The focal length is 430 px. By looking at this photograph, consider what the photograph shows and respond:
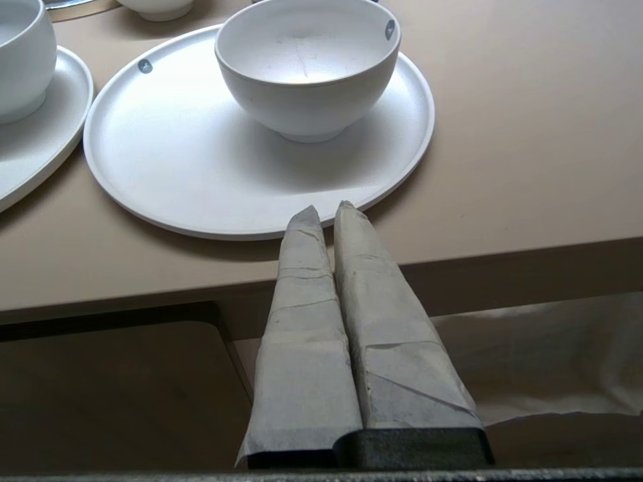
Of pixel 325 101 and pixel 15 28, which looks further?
pixel 15 28

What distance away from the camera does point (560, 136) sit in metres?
0.261

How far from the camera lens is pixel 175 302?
21.4 cm

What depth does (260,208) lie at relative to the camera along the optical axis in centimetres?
23.9

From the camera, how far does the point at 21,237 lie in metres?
0.235

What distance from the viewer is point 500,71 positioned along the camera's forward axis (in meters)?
0.311

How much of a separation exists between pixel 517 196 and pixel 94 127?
0.265 m

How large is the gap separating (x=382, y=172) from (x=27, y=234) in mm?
207

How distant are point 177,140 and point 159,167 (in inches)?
1.10

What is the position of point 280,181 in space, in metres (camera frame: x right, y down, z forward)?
(-0.025, -0.035, 0.257)

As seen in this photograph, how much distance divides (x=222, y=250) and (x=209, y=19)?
0.285 metres

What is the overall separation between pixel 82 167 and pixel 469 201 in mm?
239

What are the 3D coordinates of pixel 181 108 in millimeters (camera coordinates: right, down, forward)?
(-102, -96, 307)

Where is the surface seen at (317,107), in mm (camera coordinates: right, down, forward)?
(-3, -71, 230)

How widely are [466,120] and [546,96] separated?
0.059m

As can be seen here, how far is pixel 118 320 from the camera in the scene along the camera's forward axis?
0.219m

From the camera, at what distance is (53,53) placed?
29.9 centimetres

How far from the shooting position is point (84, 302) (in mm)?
208

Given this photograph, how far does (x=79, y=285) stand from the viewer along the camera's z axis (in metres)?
0.213

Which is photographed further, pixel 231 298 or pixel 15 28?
pixel 15 28

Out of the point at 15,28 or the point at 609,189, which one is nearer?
the point at 609,189
